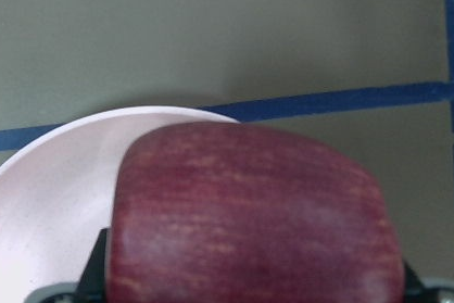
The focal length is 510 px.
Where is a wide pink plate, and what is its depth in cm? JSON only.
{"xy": [25, 232], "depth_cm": 23.8}
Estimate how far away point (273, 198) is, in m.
0.114
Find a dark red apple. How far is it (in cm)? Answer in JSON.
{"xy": [254, 264], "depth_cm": 10.7}
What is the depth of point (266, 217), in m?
0.111
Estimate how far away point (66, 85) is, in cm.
24.0
